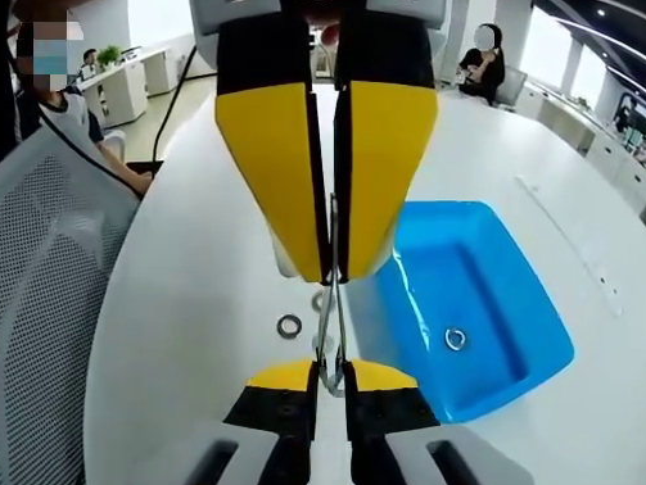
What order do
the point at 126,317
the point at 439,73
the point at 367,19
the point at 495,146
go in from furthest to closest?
the point at 439,73
the point at 495,146
the point at 126,317
the point at 367,19

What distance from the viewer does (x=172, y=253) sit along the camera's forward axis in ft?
0.76

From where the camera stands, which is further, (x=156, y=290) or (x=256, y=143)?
(x=156, y=290)

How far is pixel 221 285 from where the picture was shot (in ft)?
0.70

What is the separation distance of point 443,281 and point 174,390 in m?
0.23

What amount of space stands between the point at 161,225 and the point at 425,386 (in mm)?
284

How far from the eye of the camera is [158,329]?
0.18m

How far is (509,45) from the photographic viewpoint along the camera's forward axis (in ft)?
7.92

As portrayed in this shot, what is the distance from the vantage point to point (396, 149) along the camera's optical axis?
5.6cm

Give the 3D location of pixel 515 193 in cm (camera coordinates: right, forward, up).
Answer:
(29.8, 34.0, 7.7)

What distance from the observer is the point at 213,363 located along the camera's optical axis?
167 millimetres

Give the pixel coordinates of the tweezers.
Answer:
[330, 311]

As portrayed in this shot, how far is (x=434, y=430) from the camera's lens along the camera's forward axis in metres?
0.06

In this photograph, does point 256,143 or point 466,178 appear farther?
point 466,178

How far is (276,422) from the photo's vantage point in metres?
0.06

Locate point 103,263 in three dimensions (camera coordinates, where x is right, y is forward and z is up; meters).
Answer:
(-0.235, 0.220, -0.023)

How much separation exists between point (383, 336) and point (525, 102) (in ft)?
10.56

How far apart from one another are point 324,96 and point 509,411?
637mm
